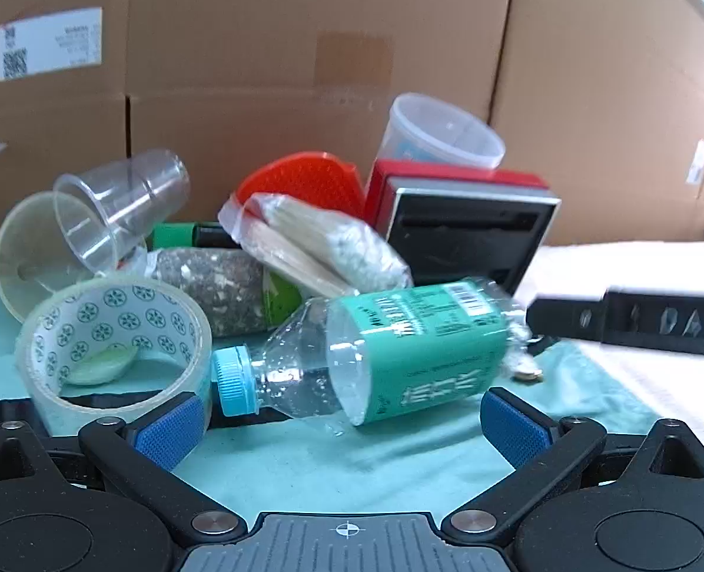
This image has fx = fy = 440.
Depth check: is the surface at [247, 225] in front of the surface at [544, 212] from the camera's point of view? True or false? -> true
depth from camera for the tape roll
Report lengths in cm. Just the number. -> 21.7
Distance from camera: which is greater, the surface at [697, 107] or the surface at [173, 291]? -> surface at [697, 107]
